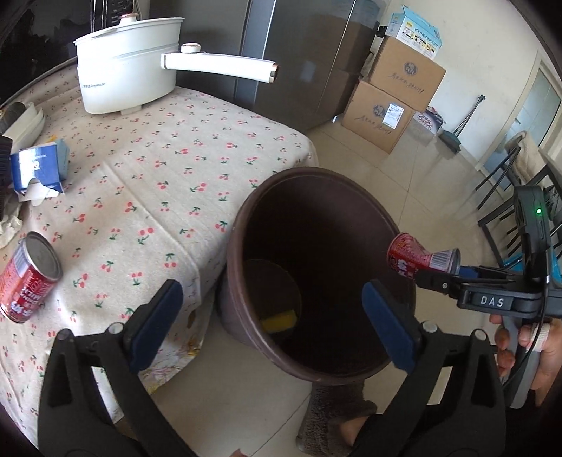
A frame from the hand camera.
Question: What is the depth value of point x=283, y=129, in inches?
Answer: Estimated at 13in.

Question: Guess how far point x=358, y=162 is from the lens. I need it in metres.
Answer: The depth is 0.88m.

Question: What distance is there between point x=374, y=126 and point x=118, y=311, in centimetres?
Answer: Looks like 122cm.

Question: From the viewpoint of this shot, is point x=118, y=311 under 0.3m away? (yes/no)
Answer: Yes

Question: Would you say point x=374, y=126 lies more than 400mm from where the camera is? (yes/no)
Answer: Yes

